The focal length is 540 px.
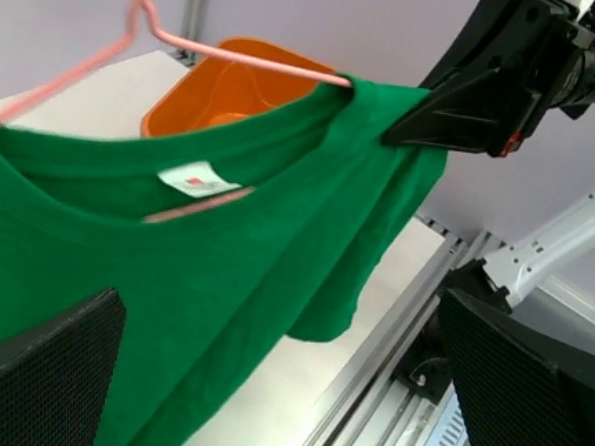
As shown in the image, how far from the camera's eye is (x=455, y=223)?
102.4 cm

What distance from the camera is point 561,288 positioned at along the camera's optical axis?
0.935 m

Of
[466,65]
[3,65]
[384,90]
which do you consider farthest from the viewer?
[3,65]

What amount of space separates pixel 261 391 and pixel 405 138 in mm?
405

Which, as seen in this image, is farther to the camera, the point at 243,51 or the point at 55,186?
the point at 243,51

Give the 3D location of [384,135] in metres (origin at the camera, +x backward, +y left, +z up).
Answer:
(-0.336, -0.054, 0.054)

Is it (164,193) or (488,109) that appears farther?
(488,109)

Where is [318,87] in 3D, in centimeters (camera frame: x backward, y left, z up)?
(-29.7, -1.2, 7.4)

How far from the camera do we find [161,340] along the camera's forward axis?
33.1 cm

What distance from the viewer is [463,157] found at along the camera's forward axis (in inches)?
37.61

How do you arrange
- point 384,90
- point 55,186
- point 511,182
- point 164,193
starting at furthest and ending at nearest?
1. point 511,182
2. point 384,90
3. point 164,193
4. point 55,186

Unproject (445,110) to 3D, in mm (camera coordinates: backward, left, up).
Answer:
(-341, -93, 71)

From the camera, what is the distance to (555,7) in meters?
0.310

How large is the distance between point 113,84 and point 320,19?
39.9cm

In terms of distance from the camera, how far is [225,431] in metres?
0.590

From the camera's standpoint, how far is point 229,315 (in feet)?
1.146

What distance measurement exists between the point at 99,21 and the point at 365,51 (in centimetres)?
47.8

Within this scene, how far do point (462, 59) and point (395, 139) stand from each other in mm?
65

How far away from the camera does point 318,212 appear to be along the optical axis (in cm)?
34.6

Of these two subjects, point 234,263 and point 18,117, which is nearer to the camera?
point 234,263

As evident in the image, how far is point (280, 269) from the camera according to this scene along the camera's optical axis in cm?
36.1

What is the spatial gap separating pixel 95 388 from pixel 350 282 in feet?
1.079

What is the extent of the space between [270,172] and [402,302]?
551 mm
